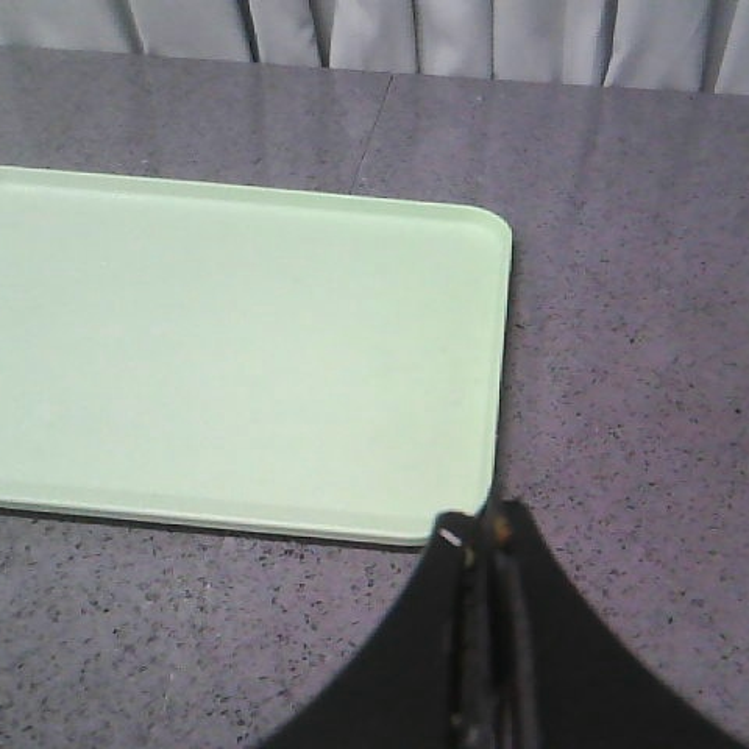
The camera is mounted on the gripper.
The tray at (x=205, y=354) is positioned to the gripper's left.
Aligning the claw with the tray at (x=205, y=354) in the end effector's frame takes 14.3cm left and 7.0cm down.
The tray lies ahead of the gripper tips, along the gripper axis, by 27.9cm.
